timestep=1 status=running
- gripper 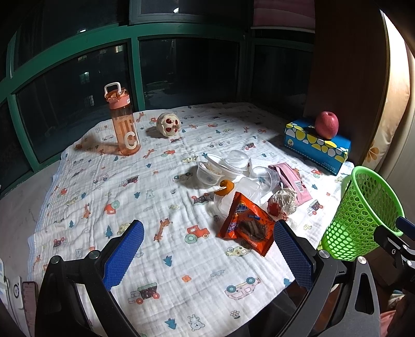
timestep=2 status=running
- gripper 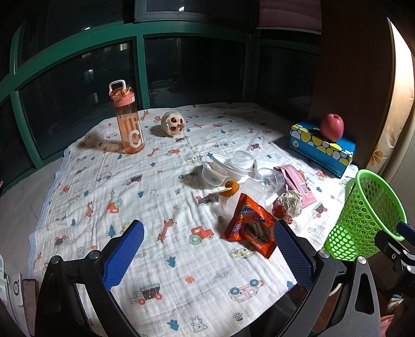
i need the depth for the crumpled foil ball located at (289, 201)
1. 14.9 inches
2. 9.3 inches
2
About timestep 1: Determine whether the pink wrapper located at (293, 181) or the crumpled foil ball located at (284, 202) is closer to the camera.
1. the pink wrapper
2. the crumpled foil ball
2
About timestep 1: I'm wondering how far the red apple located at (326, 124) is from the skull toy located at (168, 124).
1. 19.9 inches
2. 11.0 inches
1
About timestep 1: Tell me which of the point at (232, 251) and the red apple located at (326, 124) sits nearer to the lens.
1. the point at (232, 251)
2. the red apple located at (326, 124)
1
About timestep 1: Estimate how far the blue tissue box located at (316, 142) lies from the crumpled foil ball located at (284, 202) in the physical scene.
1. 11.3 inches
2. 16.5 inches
1
